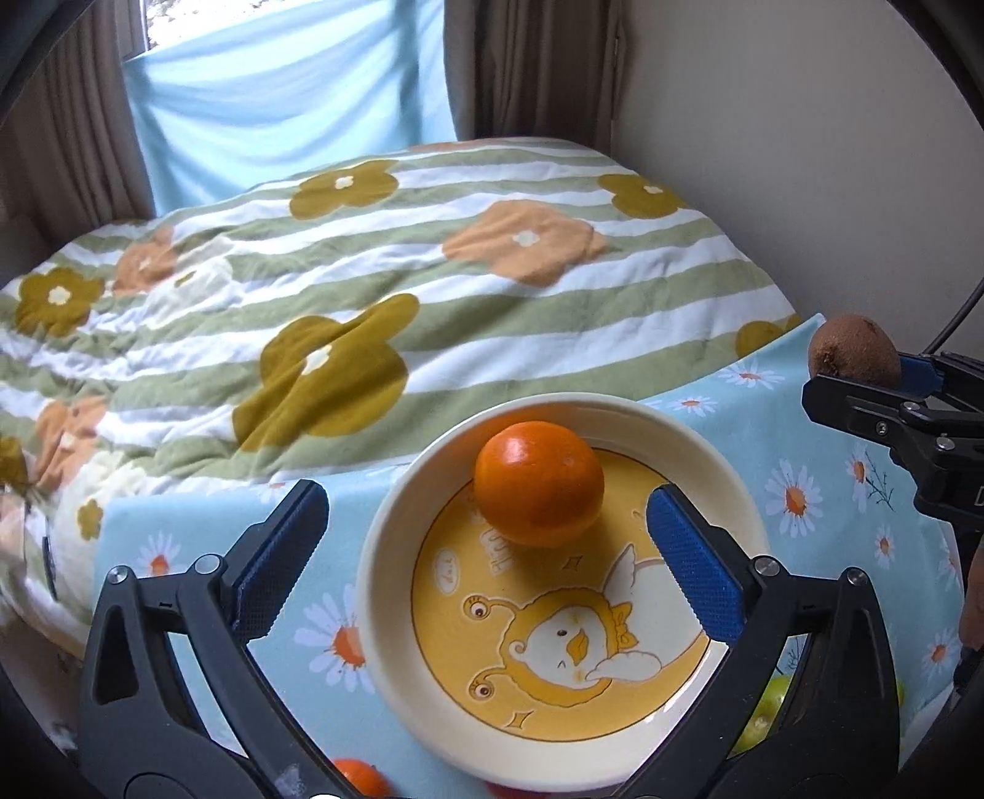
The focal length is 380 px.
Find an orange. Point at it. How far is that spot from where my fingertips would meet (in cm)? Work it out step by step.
Where the fingertips would meet: at (488, 474), depth ~ 13.1 cm
Orange: at (539, 483), depth ~ 14.8 cm
Forward = object depth - fingertip depth = 14.8 - 13.1 = 1.7 cm
Right of the fingertips ~ 2.0 cm
Down from the fingertips ~ 0.9 cm
Total distance = sqrt(forward**2 + right**2 + down**2) = sqrt(1.7**2 + 2.0**2 + 0.9**2) = 2.8 cm
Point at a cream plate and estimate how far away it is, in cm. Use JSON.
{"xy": [394, 529], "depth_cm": 15.9}
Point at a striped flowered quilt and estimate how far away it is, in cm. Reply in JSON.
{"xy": [369, 277], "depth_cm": 58.7}
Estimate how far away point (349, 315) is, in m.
0.54
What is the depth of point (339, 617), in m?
0.15
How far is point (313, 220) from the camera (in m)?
0.69
